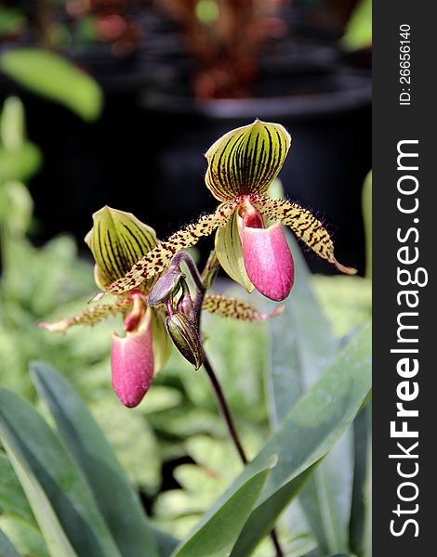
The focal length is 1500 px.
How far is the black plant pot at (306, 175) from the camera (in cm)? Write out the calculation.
Opposite edges: (155, 170), (370, 170)
Real size: about 30.3 cm
Size in pixels = 370 - 155 = 215 px
Depth = focal length * real size / size in pixels = 1500 * 30.3 / 215 = 211.4 cm
